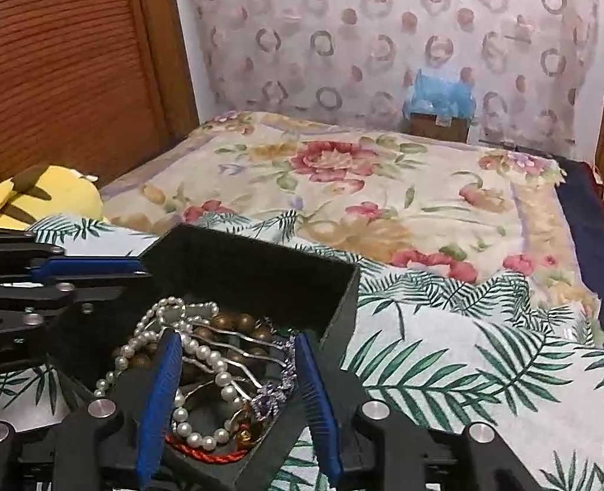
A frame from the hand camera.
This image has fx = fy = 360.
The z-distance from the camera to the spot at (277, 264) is 20.9 cm.
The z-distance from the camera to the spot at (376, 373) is 19.9 cm.
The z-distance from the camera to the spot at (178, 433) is 16.0 cm.
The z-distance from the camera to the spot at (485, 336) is 20.5 cm.
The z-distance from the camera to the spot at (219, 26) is 184.1 cm.
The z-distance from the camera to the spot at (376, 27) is 161.9 cm.
